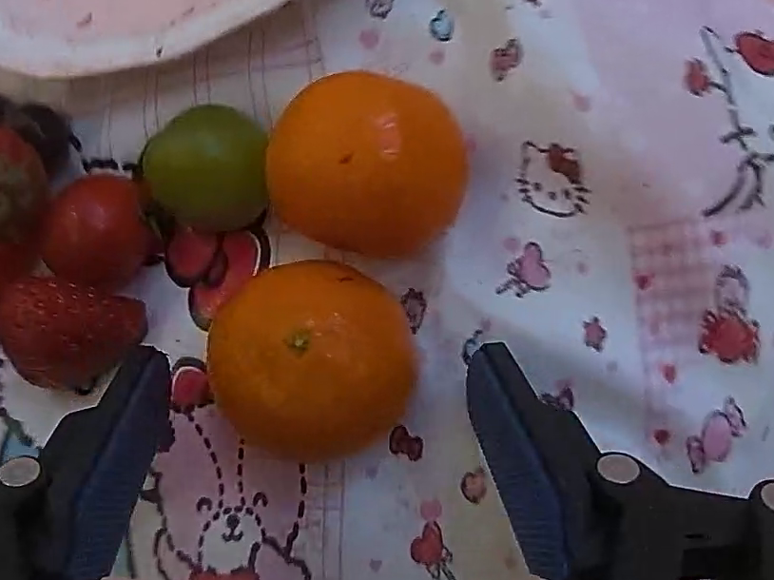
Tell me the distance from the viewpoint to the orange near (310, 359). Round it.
Approximately 0.10 m

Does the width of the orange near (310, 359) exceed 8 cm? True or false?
False

